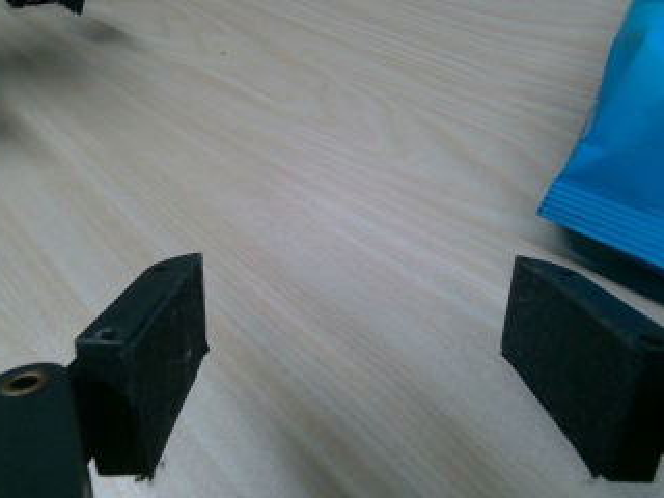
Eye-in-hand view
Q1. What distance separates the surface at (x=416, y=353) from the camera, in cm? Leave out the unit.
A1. 13.4

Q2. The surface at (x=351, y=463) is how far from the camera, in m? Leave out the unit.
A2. 0.117

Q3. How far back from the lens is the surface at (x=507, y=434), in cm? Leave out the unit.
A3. 11.9

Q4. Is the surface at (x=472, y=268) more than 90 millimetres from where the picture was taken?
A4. yes

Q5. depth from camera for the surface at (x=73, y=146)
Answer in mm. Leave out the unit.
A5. 212

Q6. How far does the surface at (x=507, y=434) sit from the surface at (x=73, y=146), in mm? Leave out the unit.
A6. 218

